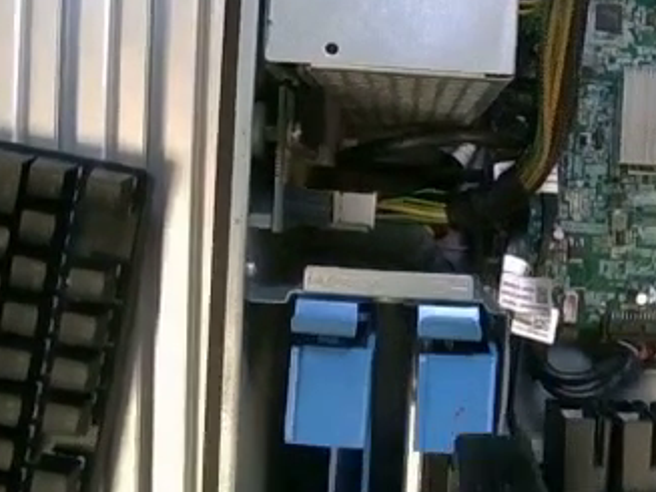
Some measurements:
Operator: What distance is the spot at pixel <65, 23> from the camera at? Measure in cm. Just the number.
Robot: 37.8
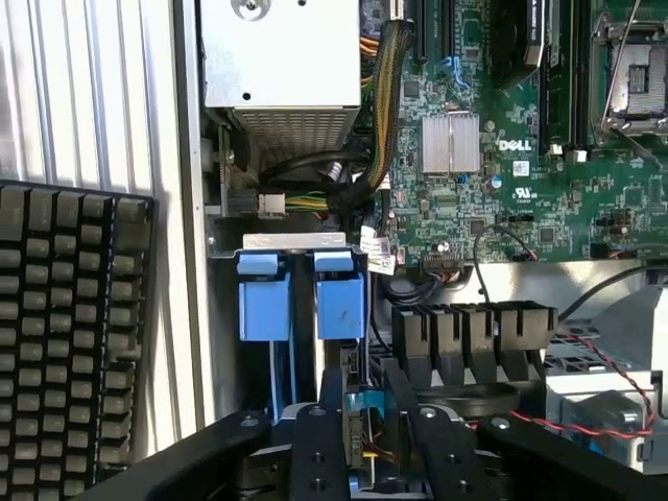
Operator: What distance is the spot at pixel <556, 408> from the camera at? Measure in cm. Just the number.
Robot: 25.6
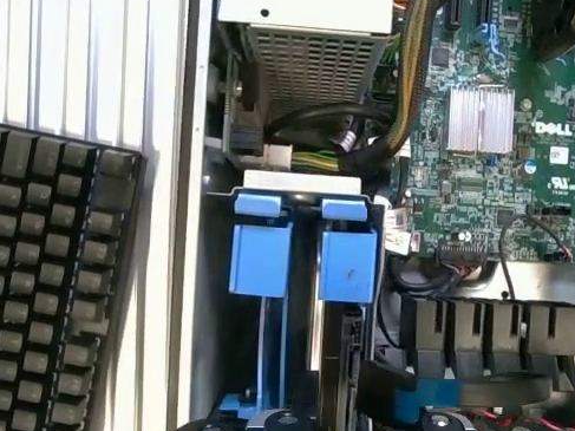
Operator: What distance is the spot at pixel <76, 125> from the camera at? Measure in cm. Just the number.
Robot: 34.6
